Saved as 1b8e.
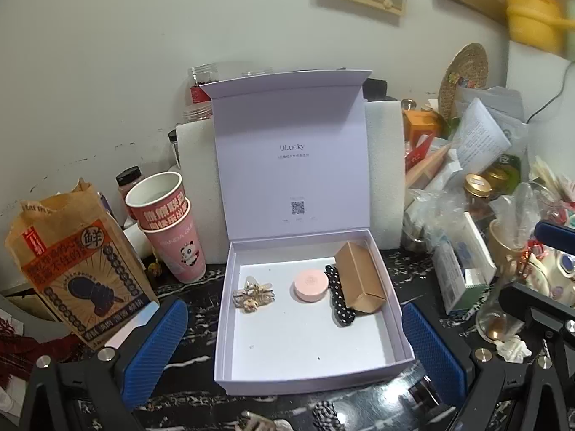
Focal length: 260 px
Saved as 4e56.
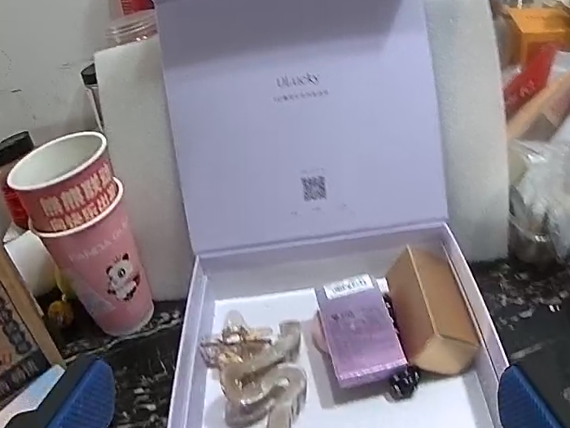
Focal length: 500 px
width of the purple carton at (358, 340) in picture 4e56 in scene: 5.4 cm
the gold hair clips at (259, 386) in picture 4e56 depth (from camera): 33.8 cm
